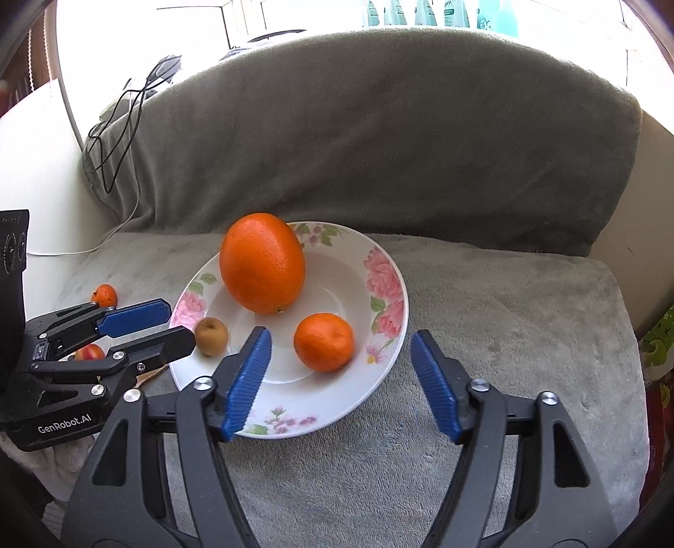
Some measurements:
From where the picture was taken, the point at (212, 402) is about 6.6 cm away.
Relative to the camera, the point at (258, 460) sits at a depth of 12.4 cm.
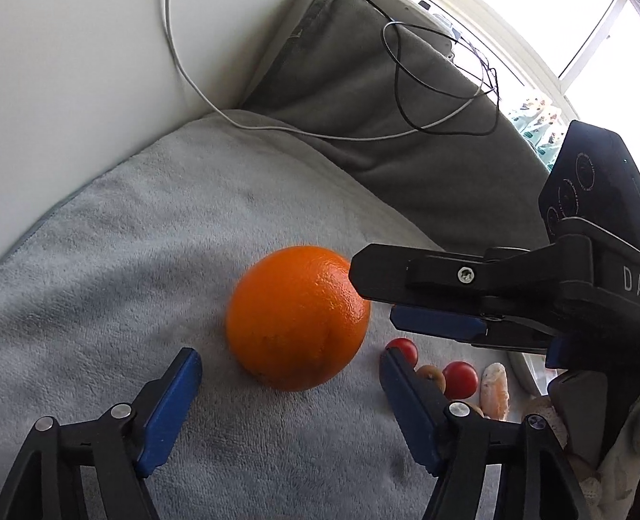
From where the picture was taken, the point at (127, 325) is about 10.5 cm away.
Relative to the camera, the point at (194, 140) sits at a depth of 21.3 cm.
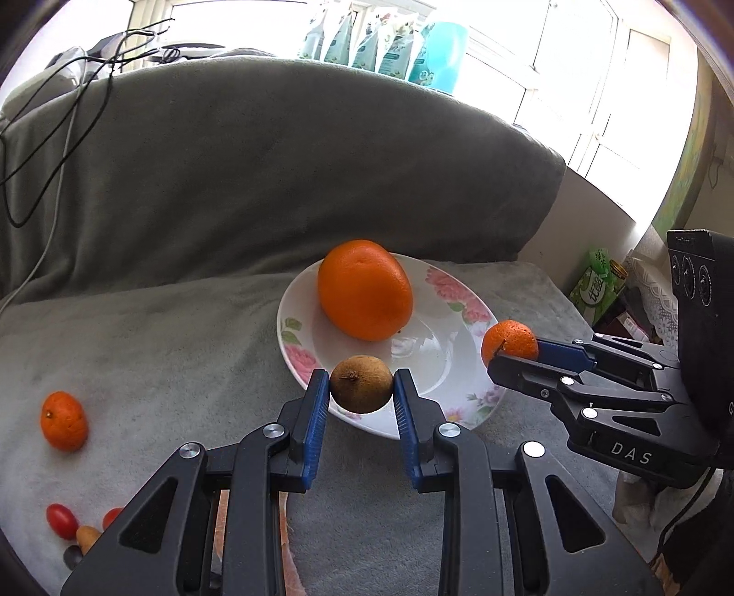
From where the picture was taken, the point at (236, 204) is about 22.7 cm away.
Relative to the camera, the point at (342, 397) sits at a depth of 11.4 cm.
